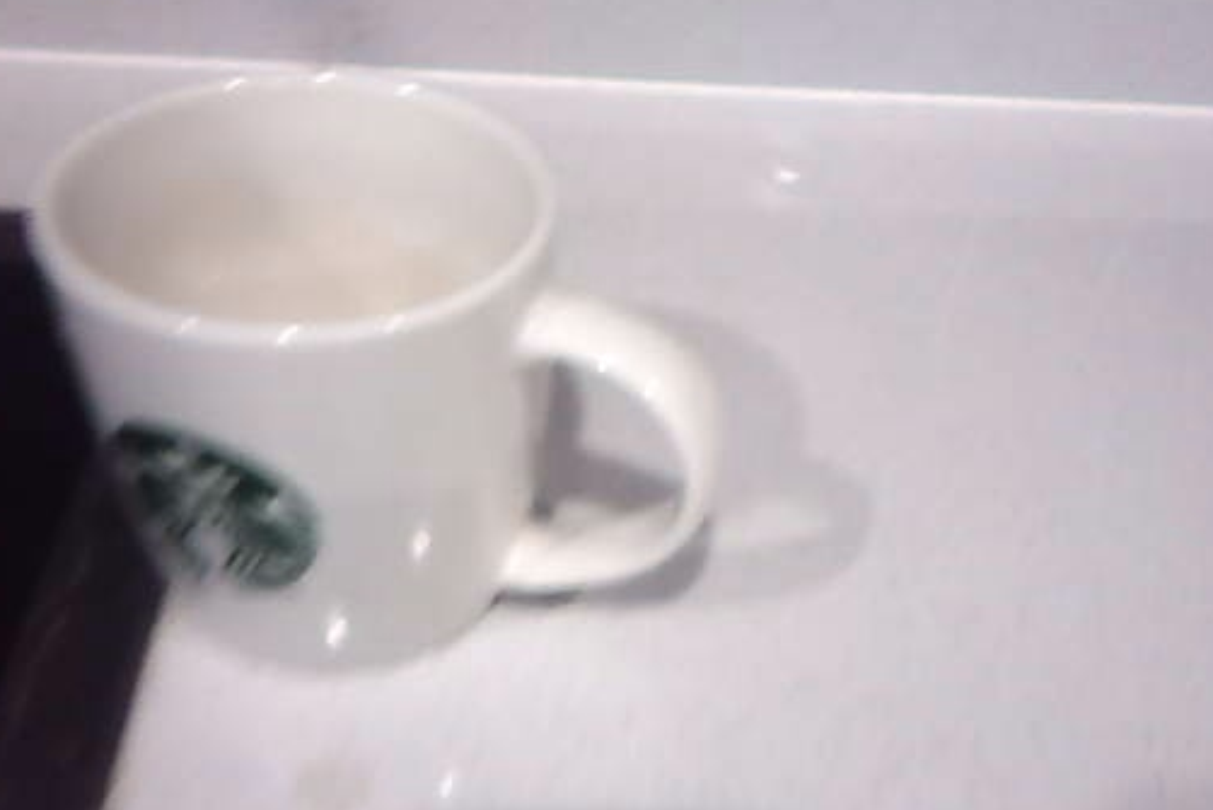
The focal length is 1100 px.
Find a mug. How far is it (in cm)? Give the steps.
Location: (296, 269)
Edges: (287, 78), (478, 616)
Span in the image = √((478 - 287)² + (616 - 78)²) = 571 px
Real span ≈ 11.4 cm
Depth = focal length · real span / span in the image = 1100 · 11.4 / 571 = 22.0 cm
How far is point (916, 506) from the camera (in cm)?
27.9
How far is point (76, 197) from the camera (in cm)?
18.8
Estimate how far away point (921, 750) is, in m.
0.23
